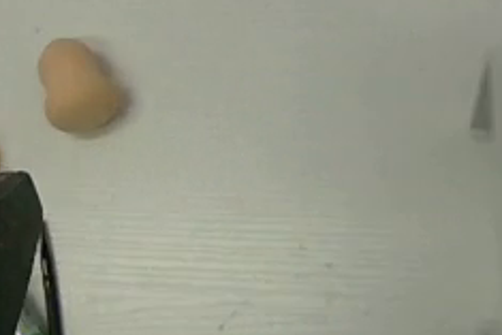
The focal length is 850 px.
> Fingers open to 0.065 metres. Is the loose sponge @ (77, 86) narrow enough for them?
Yes
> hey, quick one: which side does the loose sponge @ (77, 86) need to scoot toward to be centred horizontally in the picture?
right
